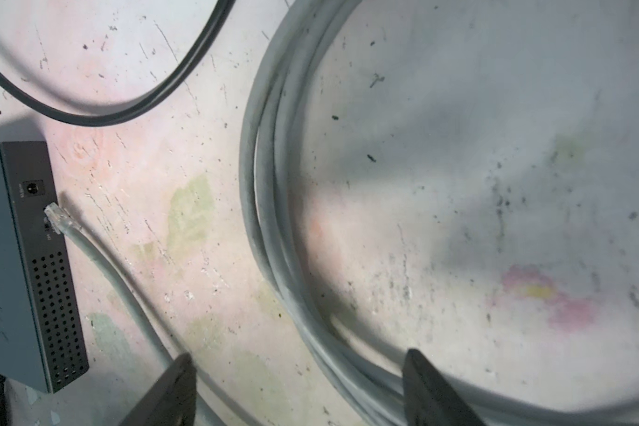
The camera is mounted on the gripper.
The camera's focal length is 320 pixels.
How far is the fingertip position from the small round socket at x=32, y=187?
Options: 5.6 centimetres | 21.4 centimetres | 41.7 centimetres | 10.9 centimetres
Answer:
21.4 centimetres
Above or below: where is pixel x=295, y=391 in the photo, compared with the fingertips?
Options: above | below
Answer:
below
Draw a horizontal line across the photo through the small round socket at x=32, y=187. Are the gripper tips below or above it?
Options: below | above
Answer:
below
